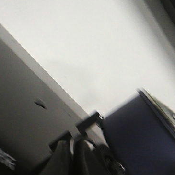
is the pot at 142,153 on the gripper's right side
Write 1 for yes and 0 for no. 1
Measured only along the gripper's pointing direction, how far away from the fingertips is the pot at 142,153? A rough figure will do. 6 in
